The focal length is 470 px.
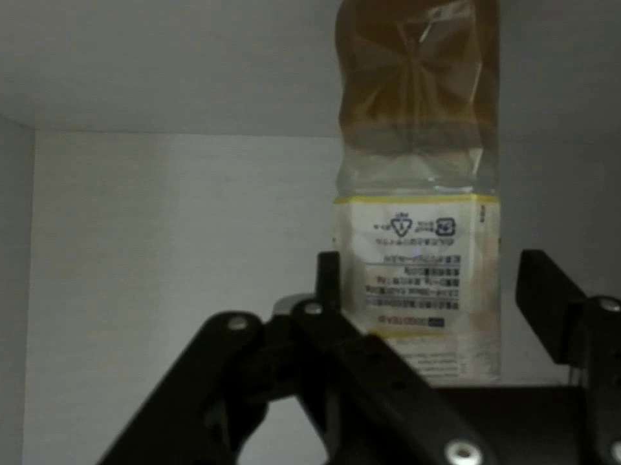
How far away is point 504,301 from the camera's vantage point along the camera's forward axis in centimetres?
42.0

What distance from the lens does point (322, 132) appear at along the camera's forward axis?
15.35 inches

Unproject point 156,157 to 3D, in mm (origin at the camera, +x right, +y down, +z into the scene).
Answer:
(-129, -63, 412)

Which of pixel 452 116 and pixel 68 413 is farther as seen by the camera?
pixel 68 413

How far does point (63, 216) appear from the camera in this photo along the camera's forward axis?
0.415m

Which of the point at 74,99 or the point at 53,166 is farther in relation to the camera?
the point at 53,166

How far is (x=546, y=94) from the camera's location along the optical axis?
0.944 feet

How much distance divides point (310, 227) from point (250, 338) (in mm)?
301

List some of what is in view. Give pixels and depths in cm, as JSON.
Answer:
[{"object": "bottle", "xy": [419, 161], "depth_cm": 15.5}]

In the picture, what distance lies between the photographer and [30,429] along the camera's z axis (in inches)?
16.34

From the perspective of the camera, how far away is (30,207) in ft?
1.356

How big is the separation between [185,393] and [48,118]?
35.2 centimetres

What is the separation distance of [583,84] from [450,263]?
0.193 m

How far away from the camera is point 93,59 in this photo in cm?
26.0

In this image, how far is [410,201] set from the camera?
152 mm

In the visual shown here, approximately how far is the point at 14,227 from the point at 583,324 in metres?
0.414

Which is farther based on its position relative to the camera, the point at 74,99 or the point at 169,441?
the point at 74,99

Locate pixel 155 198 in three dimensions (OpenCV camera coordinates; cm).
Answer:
(-13.0, -2.9, 41.2)
